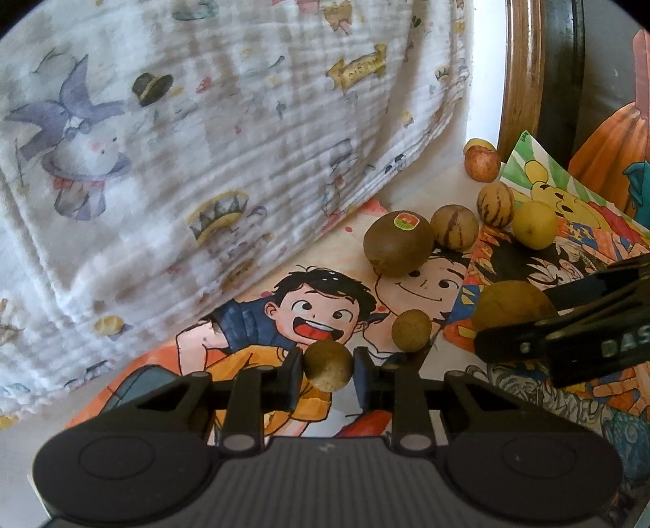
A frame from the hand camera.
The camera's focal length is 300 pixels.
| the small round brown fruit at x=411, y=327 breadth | 2.8 cm |
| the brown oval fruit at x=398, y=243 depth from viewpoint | 22.5 cm |
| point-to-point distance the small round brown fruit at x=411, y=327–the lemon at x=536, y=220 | 20.8 cm |
